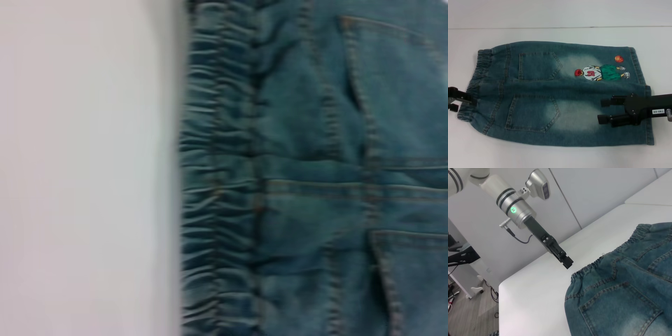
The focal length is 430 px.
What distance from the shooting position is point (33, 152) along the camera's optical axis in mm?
195

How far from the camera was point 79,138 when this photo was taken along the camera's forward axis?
207mm

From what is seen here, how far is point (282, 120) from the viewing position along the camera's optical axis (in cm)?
26.0

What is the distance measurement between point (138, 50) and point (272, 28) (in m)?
0.087

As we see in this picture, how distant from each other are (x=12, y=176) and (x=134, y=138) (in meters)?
0.060

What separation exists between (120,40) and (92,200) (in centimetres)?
8.6

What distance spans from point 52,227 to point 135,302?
0.171 feet

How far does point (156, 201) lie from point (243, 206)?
0.157 ft

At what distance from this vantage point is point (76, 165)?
0.204m

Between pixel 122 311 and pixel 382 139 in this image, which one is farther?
pixel 382 139

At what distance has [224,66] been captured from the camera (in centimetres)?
24.5

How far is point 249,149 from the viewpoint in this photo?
0.246 m

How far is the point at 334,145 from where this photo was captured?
27.4 centimetres

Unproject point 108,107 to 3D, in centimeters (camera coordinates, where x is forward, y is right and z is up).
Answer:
(21.7, -5.6, 3.2)

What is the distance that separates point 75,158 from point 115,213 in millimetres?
33

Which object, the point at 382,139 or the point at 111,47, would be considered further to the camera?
the point at 382,139

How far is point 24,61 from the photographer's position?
201 mm

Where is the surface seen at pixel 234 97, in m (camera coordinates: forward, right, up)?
(0.247, 0.009, 0.042)

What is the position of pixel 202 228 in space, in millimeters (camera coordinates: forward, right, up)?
(223, -9, -31)

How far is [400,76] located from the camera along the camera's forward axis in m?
0.330

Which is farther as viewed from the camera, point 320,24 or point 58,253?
point 320,24
